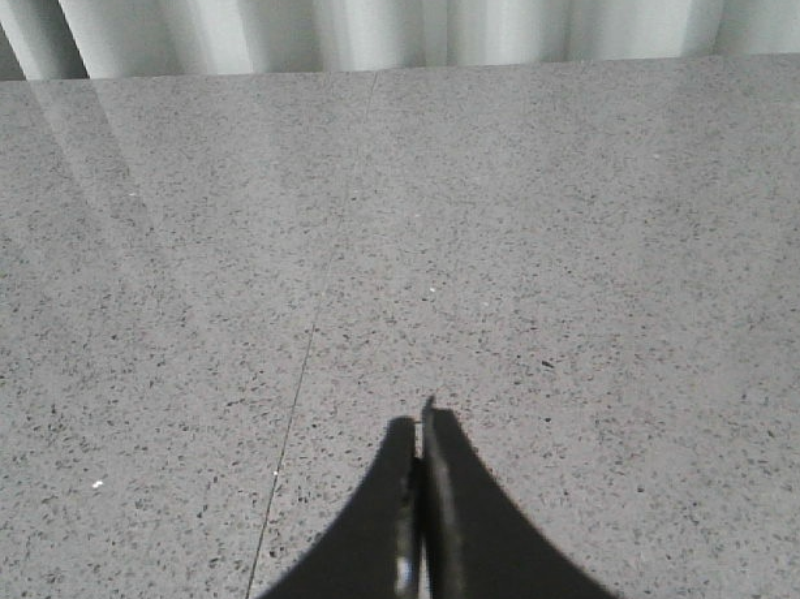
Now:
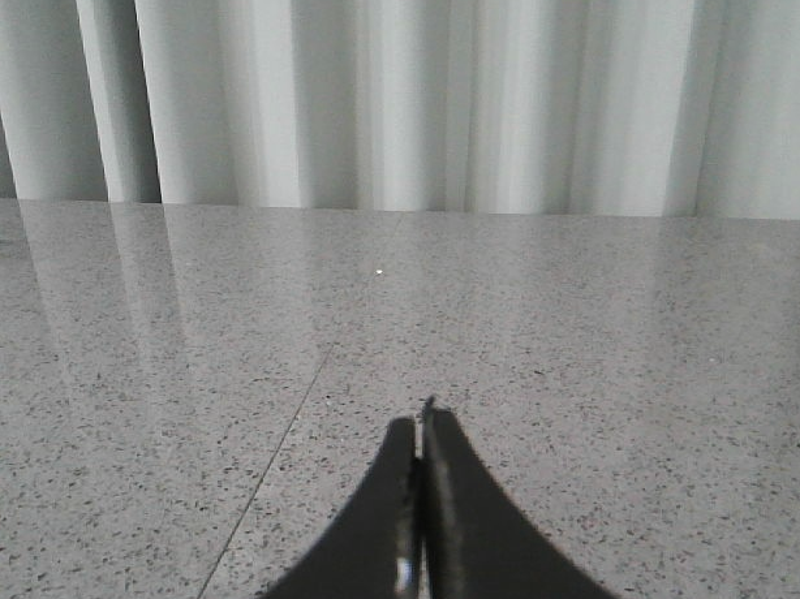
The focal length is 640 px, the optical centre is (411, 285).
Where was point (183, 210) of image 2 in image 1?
[114, 89]
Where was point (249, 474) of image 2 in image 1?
[241, 563]
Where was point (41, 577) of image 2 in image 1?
out of view
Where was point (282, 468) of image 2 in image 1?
[276, 550]
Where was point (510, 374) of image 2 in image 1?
[516, 366]
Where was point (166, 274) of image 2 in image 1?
[108, 215]
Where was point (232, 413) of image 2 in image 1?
[212, 461]
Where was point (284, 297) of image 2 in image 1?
[250, 247]
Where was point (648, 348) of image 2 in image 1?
[669, 305]
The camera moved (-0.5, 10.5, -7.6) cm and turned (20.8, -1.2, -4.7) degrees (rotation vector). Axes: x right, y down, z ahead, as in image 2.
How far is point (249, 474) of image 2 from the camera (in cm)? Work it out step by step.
Same point in image 1: (241, 563)
Lens distortion: small
Corrected for the turn = (241, 563) rotated by (-20.8, 1.2, 4.7) degrees = (172, 884)
Parallax in y = 884 − 474 = 410 px
Pixels from centre = 884 − 285 = 599 px
Depth = (focal length × move down − pixels from centre × move ahead) / parallax = (640 × 10.5 − 599 × (-7.6)) / 410 = (6720 − (-4552.4)) / 410 = 11272.4 / 410 = 27.5 cm
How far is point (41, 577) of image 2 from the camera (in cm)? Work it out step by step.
Same point in image 1: out of view, so can't triangulate
Depth ≈ 22.4 cm
